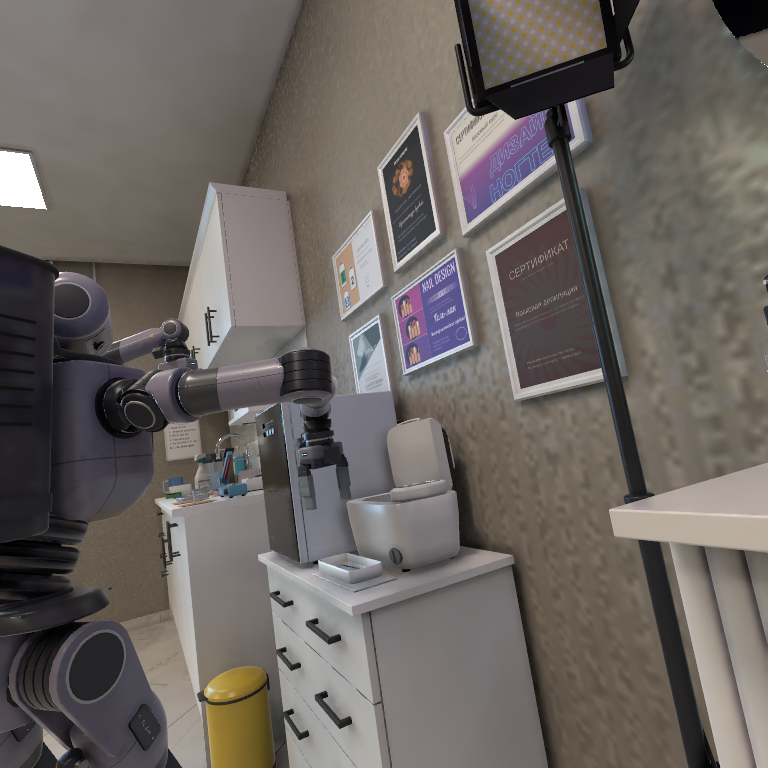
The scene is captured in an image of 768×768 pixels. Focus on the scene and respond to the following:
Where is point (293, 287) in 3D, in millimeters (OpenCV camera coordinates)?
(-415, -442, 2173)

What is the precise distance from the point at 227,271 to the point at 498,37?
62.81 inches

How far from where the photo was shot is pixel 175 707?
217.2 cm

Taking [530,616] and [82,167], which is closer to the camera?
[530,616]

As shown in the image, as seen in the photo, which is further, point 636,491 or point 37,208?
point 37,208

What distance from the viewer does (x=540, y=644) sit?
1.00 metres

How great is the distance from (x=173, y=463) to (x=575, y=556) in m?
3.57

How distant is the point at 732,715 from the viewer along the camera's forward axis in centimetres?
28.2

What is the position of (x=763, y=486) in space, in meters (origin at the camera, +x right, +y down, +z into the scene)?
(0.227, 0.061, 0.284)

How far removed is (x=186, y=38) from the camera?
201.8 cm

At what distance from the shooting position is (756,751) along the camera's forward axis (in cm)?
27.2

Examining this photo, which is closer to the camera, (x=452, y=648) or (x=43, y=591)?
(x=43, y=591)

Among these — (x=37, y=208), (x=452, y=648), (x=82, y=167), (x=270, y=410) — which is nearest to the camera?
(x=452, y=648)

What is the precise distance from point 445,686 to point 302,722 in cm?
58.6

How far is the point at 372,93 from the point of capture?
1.48 meters

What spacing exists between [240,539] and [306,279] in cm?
113.0

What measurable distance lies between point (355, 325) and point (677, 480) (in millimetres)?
1178

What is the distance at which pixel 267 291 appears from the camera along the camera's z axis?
211.3 cm

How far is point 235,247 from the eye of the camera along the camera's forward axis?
2.08 metres

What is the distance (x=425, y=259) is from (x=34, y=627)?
110.4 cm

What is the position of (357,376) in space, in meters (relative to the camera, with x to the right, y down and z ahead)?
(-0.094, -0.027, 1.681)

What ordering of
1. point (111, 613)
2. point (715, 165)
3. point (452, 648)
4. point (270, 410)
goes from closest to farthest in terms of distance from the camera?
point (715, 165), point (452, 648), point (270, 410), point (111, 613)

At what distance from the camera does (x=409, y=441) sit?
4.066 ft
